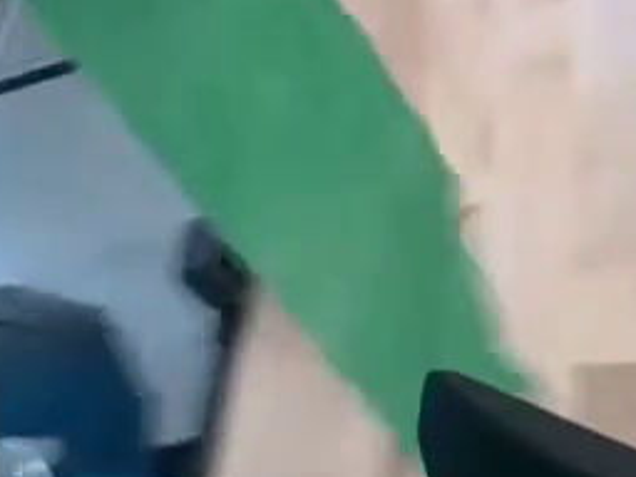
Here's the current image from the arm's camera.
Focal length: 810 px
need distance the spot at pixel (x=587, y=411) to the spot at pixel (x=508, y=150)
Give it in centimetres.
16.7 centimetres
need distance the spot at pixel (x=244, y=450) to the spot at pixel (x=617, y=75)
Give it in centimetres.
29.6 centimetres
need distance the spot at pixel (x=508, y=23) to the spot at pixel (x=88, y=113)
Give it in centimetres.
180.8 centimetres
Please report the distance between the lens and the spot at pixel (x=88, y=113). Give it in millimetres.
2187 millimetres
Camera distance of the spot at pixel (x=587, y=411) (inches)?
15.6 inches
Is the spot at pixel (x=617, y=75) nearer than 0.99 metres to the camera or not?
yep
